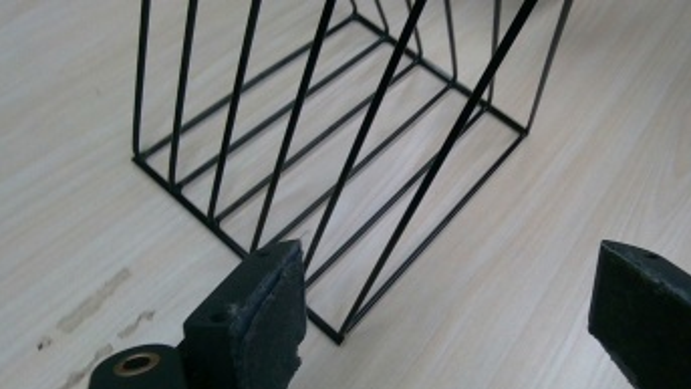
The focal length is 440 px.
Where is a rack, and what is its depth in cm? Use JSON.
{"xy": [377, 146], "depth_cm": 28.3}
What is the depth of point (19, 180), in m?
0.24
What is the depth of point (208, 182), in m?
0.25
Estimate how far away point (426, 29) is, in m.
0.34
